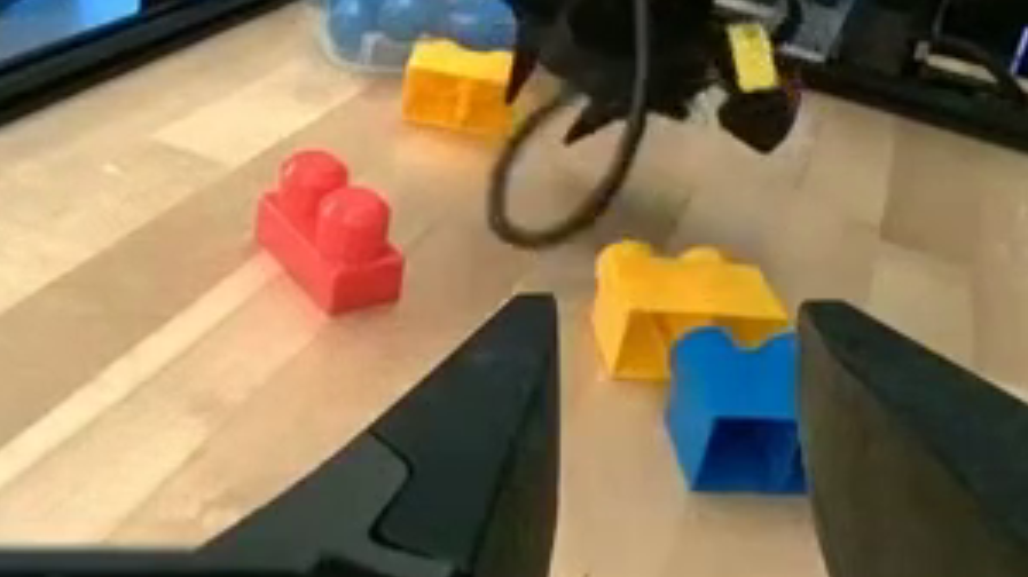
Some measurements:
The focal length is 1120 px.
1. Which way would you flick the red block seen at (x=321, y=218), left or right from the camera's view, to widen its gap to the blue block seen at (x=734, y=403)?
left
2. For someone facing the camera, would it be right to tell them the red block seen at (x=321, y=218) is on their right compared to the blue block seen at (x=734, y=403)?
yes
